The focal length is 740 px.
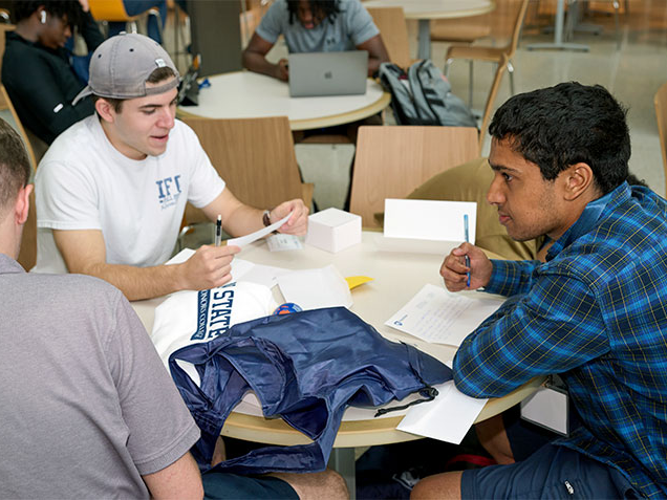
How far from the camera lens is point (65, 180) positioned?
210 cm

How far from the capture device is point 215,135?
3.04m

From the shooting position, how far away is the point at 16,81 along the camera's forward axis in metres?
3.58

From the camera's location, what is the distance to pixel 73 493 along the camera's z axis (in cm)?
120

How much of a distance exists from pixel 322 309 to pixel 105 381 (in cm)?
58

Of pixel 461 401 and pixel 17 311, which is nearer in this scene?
pixel 17 311

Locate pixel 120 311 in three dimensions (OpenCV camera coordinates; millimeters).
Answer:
(-343, 99, 1187)

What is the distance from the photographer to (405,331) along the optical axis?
1.77 meters

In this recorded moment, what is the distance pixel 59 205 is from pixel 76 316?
104 centimetres

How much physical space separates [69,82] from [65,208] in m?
1.89

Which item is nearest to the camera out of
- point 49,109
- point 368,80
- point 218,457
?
point 218,457

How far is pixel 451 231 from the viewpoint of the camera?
2153mm

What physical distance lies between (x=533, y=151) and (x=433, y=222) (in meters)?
0.61

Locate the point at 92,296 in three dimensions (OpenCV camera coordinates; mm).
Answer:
(-381, 73, 1170)

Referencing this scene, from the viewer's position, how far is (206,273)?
188 centimetres

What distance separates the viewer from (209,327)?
5.54 feet

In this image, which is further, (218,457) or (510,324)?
(218,457)

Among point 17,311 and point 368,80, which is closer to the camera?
point 17,311

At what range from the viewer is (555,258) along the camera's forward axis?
1522 mm

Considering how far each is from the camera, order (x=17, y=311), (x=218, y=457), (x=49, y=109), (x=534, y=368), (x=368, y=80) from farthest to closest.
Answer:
1. (x=368, y=80)
2. (x=49, y=109)
3. (x=218, y=457)
4. (x=534, y=368)
5. (x=17, y=311)

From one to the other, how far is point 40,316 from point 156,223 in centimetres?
128

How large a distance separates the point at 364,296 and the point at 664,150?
182cm

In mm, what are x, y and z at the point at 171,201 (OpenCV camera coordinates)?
(-528, -157, 2414)
